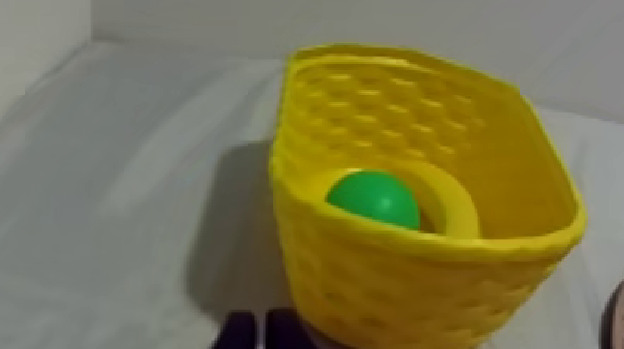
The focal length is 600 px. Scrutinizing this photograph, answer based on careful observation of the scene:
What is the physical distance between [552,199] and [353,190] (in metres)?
0.135

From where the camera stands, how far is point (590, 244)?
18.99 inches

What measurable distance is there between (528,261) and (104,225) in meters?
0.308

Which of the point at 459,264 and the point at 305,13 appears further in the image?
the point at 305,13

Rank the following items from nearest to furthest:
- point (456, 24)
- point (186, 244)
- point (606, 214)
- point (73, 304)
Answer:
point (73, 304), point (186, 244), point (606, 214), point (456, 24)

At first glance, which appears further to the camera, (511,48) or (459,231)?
(511,48)

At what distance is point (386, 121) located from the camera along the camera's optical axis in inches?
19.91

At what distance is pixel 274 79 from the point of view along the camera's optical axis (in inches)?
26.18

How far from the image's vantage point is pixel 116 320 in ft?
1.186

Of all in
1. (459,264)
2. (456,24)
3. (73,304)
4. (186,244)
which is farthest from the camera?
(456,24)

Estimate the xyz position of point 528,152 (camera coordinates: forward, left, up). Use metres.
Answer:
(0.422, -0.160, 0.017)

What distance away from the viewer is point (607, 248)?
477 millimetres

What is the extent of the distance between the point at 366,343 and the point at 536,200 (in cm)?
15.4

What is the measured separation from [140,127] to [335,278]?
0.316 meters

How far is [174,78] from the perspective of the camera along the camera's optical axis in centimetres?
65.7

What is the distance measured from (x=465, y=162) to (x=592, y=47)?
307 mm

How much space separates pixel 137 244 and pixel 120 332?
0.086m

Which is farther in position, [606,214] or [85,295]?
[606,214]

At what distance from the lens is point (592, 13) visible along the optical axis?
0.639 meters

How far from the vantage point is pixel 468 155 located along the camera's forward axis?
487mm

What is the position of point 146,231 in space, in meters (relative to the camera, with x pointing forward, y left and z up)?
(0.437, 0.124, -0.043)

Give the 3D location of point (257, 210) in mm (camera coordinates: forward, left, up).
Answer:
(468, 42, -28)

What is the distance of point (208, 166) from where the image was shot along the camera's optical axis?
51.5cm
